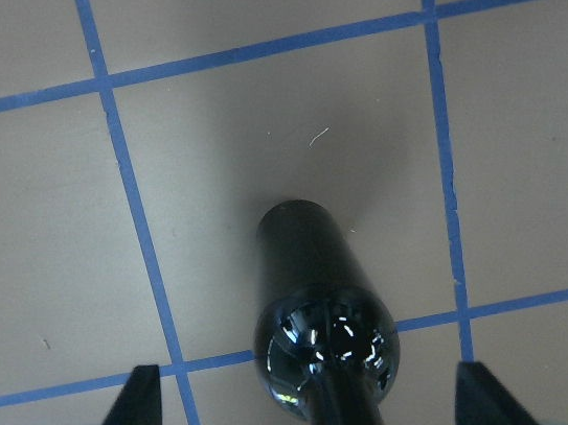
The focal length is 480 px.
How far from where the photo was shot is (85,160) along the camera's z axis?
0.36 m

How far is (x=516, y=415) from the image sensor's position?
11.7 cm

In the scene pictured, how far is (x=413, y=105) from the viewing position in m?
0.36

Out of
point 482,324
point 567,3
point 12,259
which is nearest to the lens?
point 567,3

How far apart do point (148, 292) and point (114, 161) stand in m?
0.11

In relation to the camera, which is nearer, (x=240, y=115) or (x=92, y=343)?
(x=240, y=115)

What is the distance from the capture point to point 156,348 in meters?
0.41

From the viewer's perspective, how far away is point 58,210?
0.37 metres

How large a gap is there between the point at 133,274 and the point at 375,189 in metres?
0.20

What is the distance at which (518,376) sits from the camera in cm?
42.6

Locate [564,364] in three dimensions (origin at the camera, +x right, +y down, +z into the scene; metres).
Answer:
(0.240, 0.131, 0.425)

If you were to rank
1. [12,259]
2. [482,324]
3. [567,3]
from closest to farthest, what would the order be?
1. [567,3]
2. [12,259]
3. [482,324]

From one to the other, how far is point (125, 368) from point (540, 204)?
36.4cm

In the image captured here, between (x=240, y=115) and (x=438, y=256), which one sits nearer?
(x=240, y=115)

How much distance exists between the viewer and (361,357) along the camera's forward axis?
0.692 feet

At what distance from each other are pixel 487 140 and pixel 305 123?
13.9 cm

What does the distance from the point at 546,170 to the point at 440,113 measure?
0.317ft

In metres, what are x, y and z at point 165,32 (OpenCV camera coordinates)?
(-0.085, -0.129, 0.342)

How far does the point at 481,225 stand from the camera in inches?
15.32

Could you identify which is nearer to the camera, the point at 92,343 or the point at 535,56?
the point at 535,56

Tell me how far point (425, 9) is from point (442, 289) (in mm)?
218

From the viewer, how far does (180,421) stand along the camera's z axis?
0.42 m

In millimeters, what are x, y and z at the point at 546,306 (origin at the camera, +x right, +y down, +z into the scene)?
(218, 78, 410)
